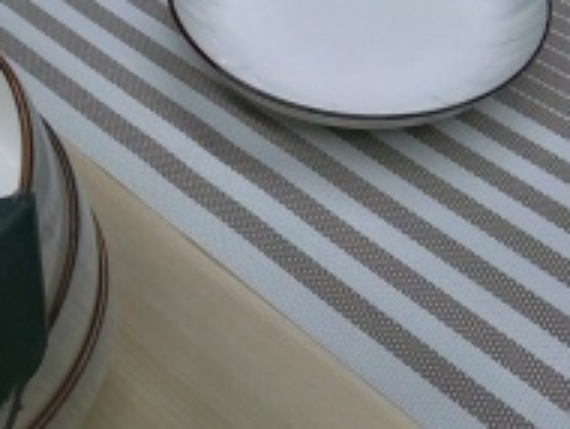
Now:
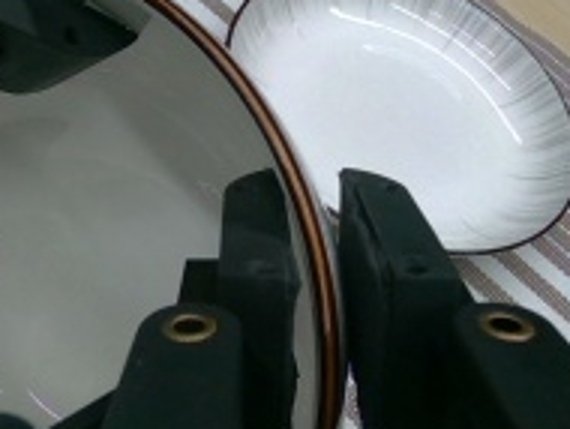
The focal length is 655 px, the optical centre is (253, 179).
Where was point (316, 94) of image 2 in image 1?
[274, 5]
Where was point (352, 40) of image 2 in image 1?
out of view
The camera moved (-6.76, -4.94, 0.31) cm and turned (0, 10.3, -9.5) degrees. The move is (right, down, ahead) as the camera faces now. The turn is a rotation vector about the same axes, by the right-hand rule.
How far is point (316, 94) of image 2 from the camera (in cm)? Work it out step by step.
Match in image 1: (274, 5)
Lens distortion: small
With the camera's turn undone = (274, 5) rotated by (0, -10.3, 9.5) degrees = (185, 0)
Shift in x = 185 - 316 = -131 px
Pixels from centre = 185 - 253 = -68 px
Depth = (focal length * move right - pixels from centre * move ahead) / shift = (655 * (-6.76) - (-68) * 0.31) / (-131) = (-4427.8 - (-21.08)) / (-131) = -4406.72 / (-131) = 33.6 cm
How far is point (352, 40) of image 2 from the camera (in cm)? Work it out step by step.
Match in image 1: out of view, so can't triangulate
Depth: about 36.3 cm
